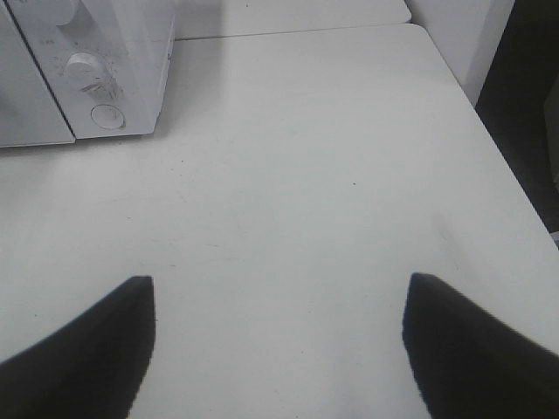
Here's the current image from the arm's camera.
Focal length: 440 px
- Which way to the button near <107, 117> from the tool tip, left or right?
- For the button near <107, 117>, it's left.
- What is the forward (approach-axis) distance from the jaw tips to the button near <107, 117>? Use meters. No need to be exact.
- Estimated 0.40 m.
